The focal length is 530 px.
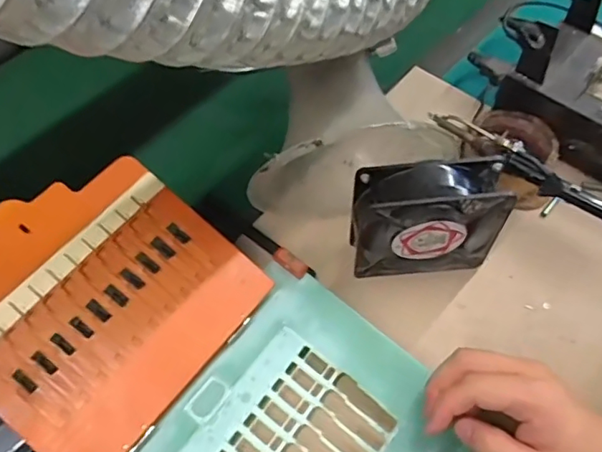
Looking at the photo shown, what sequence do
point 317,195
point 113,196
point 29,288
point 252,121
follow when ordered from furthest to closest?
point 252,121 > point 317,195 > point 113,196 > point 29,288

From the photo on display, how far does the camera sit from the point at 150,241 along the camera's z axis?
0.424 meters

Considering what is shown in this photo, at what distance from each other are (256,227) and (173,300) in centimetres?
13.9

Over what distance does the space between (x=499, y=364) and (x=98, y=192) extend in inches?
13.21

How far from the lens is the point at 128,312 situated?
401 millimetres

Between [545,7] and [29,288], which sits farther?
[545,7]

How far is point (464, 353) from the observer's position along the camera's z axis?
15.76 inches

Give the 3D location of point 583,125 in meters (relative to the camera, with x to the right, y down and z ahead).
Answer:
(0.270, -0.096, 0.511)

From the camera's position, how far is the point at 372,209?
16.02 inches

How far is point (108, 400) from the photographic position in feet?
1.241

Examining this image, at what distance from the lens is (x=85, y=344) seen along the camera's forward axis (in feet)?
1.273

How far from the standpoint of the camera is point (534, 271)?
49.7cm

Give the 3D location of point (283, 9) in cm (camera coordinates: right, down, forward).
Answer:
(-0.8, -10.0, 24.8)

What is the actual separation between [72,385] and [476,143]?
1.321ft

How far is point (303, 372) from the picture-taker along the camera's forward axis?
0.428 meters

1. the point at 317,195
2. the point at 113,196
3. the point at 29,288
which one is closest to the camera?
the point at 29,288

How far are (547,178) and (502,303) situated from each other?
11.7cm

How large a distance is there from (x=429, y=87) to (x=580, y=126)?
18.2 centimetres

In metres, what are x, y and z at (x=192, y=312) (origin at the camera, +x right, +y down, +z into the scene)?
(-0.084, 0.067, 0.411)

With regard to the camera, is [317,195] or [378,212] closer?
[378,212]

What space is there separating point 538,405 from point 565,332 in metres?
0.132

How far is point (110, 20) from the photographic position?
187 millimetres

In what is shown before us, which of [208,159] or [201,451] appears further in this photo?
[208,159]
